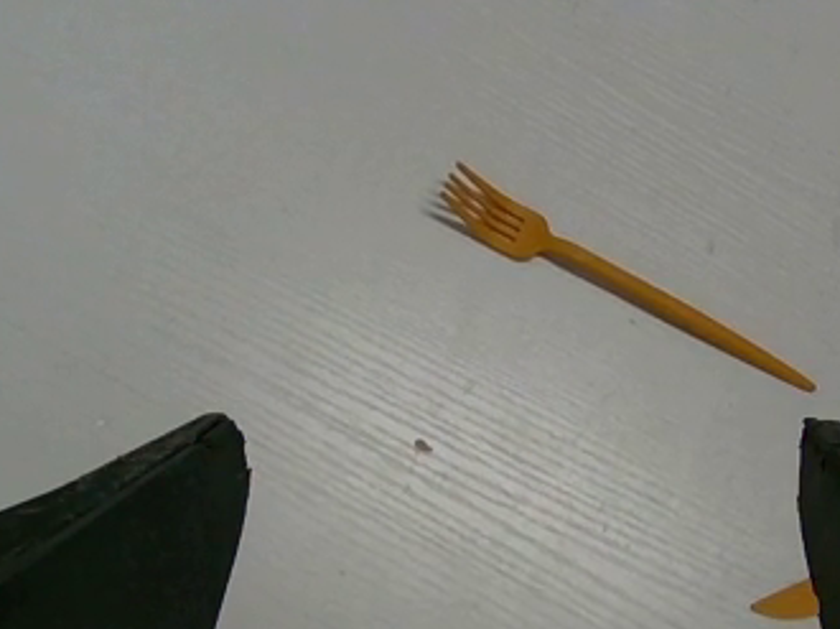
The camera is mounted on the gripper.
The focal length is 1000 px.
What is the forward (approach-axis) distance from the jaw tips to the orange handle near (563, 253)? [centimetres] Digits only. 20.2
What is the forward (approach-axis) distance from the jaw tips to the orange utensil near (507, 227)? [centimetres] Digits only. 20.8
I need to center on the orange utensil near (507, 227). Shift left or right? left
